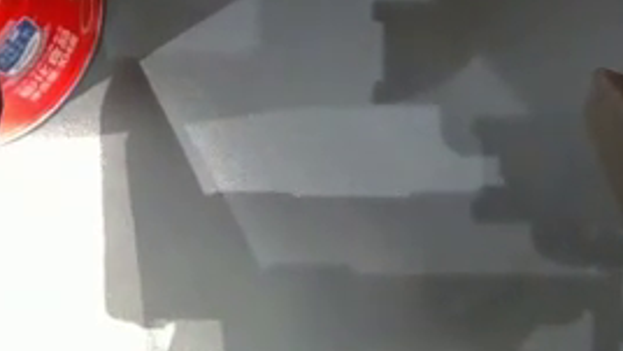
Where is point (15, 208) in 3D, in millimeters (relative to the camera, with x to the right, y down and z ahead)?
(-70, 8, 174)

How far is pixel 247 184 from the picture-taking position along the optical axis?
179 millimetres

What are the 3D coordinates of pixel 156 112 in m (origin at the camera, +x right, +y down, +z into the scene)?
(-0.037, -0.015, 0.178)

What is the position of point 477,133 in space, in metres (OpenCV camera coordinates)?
(0.039, -0.010, 0.186)

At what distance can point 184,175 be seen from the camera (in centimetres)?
17.8

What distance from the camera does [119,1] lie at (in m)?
0.178

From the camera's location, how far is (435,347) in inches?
7.16

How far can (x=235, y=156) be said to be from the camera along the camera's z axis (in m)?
0.179

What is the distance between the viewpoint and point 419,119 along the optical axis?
0.605 ft

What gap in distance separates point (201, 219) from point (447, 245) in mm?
58

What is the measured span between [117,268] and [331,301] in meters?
0.050

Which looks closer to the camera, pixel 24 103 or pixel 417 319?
pixel 24 103

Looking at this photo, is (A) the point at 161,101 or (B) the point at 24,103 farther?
(A) the point at 161,101

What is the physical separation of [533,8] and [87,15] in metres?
0.108

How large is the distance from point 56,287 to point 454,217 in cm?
9.4

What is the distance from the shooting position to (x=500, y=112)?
0.187 m

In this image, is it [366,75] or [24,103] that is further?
[366,75]

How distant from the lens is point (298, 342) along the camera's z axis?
0.179 m

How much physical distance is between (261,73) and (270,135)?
0.050 feet

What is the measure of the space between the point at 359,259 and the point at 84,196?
0.066 meters

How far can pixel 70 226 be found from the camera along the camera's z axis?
17.5cm
